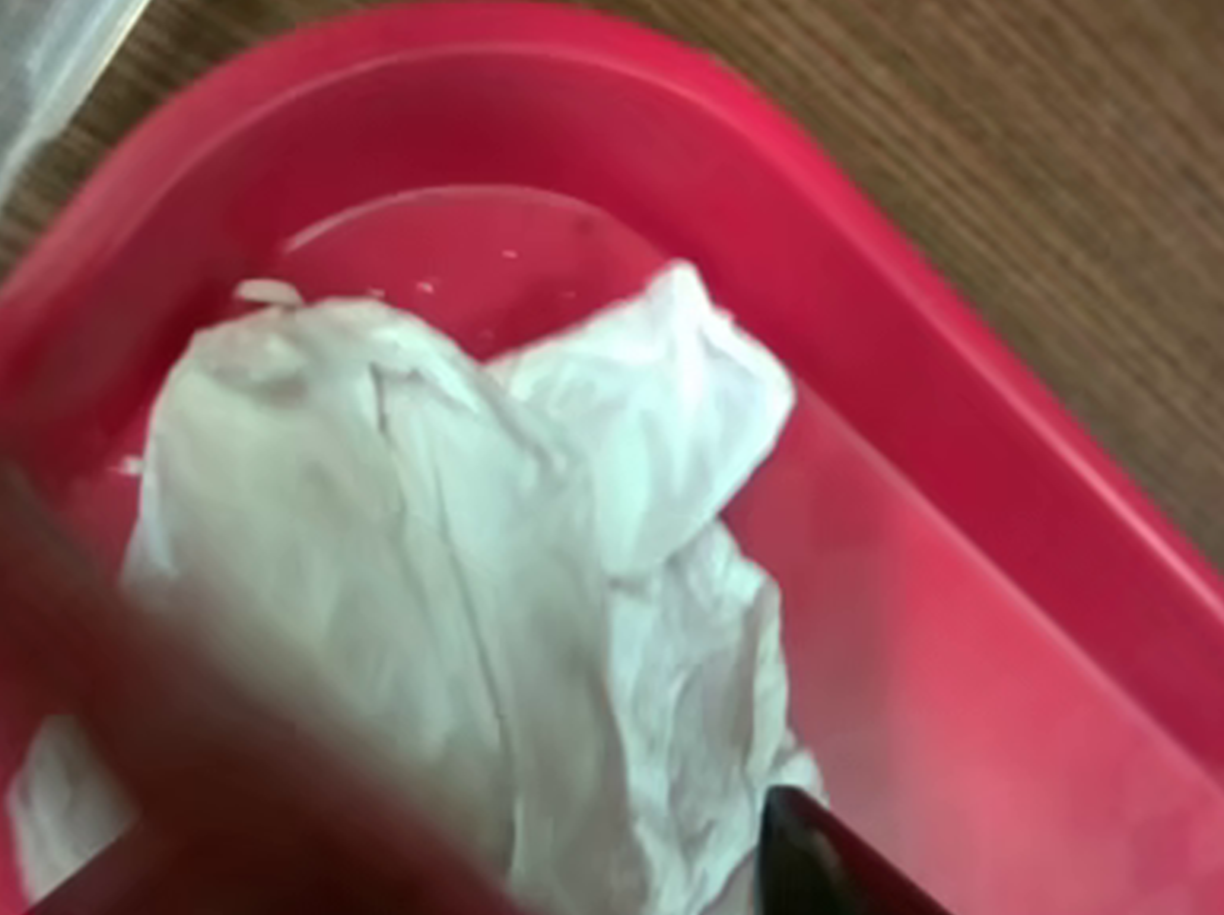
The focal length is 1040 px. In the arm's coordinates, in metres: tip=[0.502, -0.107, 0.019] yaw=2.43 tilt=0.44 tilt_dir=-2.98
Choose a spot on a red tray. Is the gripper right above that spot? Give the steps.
Red tray: pixel (459, 157)
Where the gripper would land: (473, 809)
Error right in the picture: about 0.001 m
Error up in the picture: about 0.064 m
Picture right, in the arm's axes = (cos(yaw), sin(yaw)) = (cos(2.43), sin(2.43)) = (-0.757, 0.653)
Picture up, in the arm's axes = (-sin(yaw), cos(yaw)) = (-0.653, -0.757)
Move = error right * picture right + error up * picture up = 0.001 * (-0.757, 0.653) + 0.064 * (-0.653, -0.757) = (-0.043, -0.048) m
Target = tip + move = (0.502, -0.107) + (-0.043, -0.048) = (0.459, -0.155) m
Distance to move = sqrt((-0.043)^2 + (-0.048)^2) = 0.064 m
Lined up (within 0.02 m)? 0.064 >= 0.02, so no
